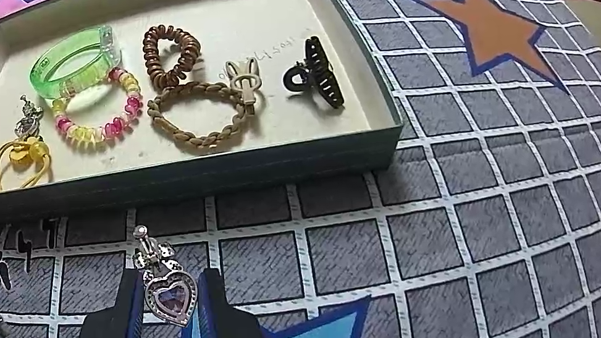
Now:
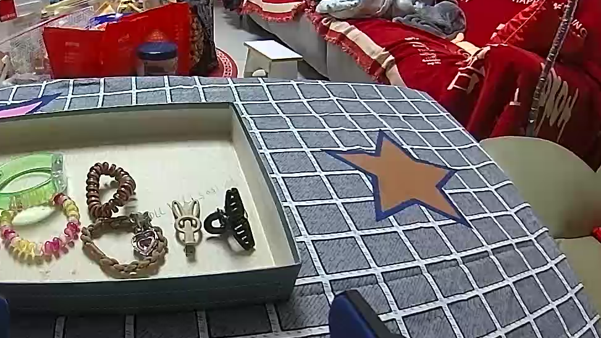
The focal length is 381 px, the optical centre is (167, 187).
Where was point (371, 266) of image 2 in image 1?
[473, 128]
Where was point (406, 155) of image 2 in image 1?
[491, 4]
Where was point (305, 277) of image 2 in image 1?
[404, 140]
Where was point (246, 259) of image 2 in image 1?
[336, 120]
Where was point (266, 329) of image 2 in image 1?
[366, 204]
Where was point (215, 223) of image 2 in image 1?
[296, 79]
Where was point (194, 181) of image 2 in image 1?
[265, 35]
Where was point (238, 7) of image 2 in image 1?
out of view
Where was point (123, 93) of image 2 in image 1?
out of view
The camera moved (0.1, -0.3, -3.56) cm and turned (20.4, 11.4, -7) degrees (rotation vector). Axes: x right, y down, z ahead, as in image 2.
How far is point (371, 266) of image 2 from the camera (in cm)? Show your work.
Same point in image 1: (473, 128)
Lens distortion: too large to triangulate
Depth by eye ~ 24.2 cm
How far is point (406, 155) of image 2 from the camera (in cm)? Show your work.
Same point in image 1: (491, 4)
Lens distortion: too large to triangulate
Depth by eye ~ 35.2 cm
